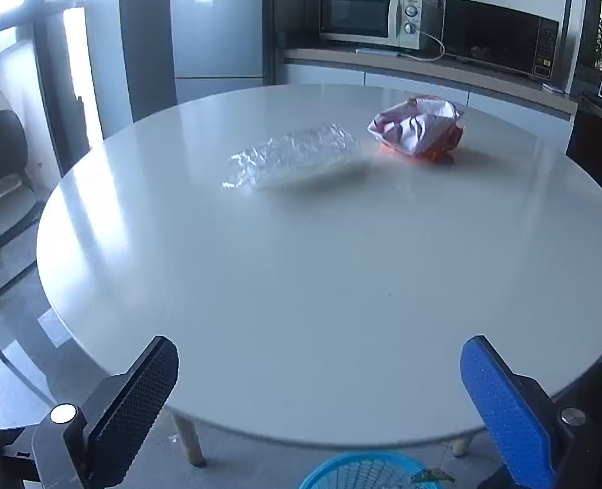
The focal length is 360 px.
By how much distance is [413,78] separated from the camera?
45.01 inches

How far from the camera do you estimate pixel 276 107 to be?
0.62 meters

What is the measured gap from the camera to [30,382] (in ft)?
2.99

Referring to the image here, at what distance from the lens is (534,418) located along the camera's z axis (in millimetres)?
62

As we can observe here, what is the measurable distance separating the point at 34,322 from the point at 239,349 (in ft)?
4.61

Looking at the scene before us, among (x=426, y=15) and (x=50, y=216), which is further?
(x=426, y=15)

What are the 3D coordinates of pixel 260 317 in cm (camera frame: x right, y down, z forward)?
(-2.6, 4.6, 22.6)

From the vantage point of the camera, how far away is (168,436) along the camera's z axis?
829 mm

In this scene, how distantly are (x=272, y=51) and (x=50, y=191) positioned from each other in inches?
66.99

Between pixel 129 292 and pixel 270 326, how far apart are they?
0.368 ft

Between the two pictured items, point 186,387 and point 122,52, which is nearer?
point 186,387

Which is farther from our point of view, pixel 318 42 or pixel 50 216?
pixel 318 42

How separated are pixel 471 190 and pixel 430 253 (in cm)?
14.1

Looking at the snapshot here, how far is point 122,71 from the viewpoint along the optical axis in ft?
4.82

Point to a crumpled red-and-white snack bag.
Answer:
(416, 129)

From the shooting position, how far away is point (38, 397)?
2.852ft

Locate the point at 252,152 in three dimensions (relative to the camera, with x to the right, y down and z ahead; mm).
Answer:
(-50, -92, 352)

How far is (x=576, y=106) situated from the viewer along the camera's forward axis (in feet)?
2.84

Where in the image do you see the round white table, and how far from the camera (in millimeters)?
[331, 278], 253 millimeters

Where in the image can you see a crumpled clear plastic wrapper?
[293,156]
